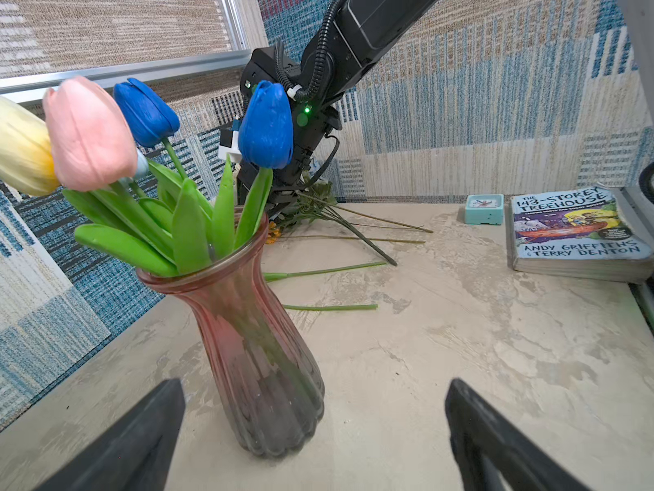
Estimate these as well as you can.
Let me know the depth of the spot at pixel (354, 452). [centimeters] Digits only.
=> 26.8
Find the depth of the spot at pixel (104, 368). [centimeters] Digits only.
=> 42.6
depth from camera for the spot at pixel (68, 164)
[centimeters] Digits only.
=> 11.3
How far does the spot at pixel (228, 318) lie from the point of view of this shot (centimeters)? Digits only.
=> 20.0
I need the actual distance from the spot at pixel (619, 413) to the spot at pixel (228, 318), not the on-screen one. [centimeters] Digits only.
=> 33.9
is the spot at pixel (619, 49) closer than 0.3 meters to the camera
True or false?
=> false
